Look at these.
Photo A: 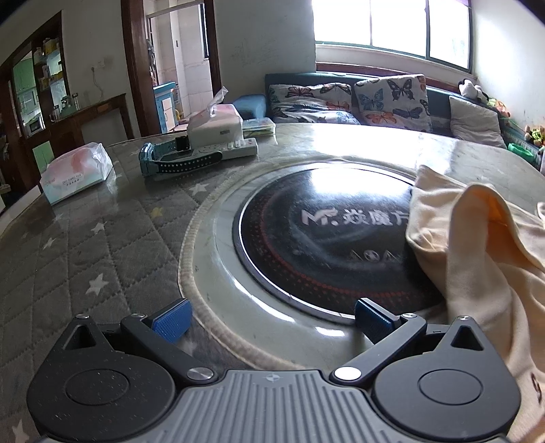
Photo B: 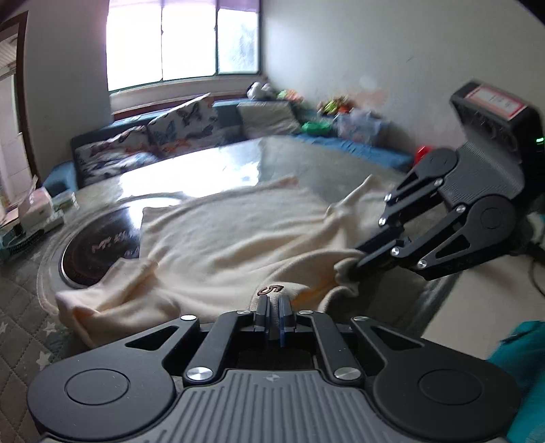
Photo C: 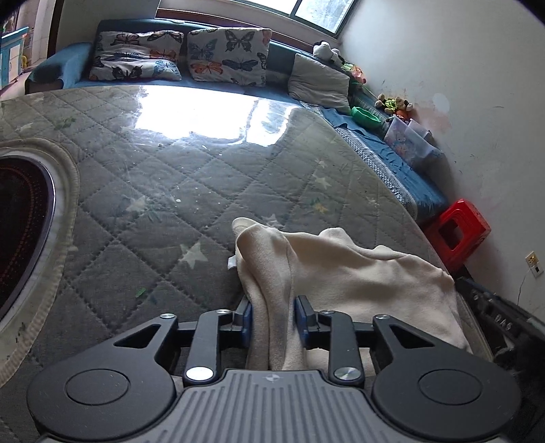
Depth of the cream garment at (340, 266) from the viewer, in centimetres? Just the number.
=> 19.5
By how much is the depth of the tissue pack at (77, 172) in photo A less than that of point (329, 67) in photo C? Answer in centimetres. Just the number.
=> 145.5
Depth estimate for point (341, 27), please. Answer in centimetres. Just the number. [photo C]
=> 214.5
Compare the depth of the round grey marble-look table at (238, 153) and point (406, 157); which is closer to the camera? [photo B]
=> round grey marble-look table at (238, 153)
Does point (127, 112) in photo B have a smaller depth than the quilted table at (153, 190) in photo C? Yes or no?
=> No.
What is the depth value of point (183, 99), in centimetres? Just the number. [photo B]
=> 226.0
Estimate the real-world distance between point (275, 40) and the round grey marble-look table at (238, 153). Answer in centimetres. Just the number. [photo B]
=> 289.1
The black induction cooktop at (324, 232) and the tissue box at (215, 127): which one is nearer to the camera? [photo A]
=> black induction cooktop
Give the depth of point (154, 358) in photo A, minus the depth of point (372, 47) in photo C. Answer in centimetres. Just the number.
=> -183.7
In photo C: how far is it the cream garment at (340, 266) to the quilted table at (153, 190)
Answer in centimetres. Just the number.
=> 18.1
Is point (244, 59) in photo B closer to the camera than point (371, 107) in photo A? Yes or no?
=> No.
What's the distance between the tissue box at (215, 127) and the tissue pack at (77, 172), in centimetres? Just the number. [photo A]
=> 24.9
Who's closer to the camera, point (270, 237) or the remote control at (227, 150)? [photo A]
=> point (270, 237)
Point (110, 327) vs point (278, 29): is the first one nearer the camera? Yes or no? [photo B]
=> Yes.
